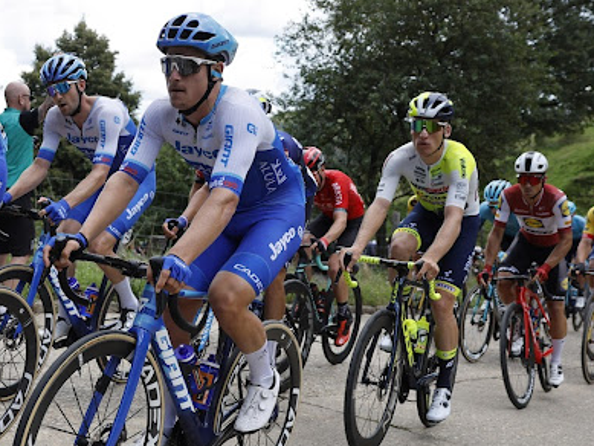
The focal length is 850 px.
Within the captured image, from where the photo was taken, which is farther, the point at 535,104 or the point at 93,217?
the point at 535,104

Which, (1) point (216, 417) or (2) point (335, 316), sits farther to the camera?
(2) point (335, 316)

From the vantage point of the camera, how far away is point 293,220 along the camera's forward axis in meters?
4.21

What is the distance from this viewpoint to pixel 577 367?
9929 mm

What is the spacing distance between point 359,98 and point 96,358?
17.5 m

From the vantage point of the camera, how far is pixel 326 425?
576 cm

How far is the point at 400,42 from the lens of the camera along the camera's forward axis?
67.1 ft

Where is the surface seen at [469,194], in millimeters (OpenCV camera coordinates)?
(1222, -204, 6167)

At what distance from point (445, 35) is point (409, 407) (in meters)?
15.0

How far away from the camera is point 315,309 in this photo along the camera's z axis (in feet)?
25.8

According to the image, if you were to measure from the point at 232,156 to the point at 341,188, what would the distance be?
497 cm

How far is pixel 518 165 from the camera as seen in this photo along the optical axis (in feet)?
25.7

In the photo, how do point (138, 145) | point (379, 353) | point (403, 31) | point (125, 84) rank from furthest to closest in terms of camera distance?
1. point (125, 84)
2. point (403, 31)
3. point (379, 353)
4. point (138, 145)

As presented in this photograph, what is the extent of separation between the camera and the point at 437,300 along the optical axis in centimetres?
575

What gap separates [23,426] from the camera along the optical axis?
2868mm

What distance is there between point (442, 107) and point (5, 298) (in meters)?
3.16

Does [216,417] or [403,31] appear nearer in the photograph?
[216,417]

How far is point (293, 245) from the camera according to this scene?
13.6ft

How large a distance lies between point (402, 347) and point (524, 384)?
2.20m

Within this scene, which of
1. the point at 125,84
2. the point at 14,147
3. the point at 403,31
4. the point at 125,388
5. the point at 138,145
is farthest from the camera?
the point at 125,84

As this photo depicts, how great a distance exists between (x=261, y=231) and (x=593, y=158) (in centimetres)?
3667

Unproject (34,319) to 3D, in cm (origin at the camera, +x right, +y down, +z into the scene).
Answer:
(-147, 54, 464)

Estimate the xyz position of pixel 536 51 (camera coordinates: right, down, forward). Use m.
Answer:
(6.78, -4.90, 24.64)
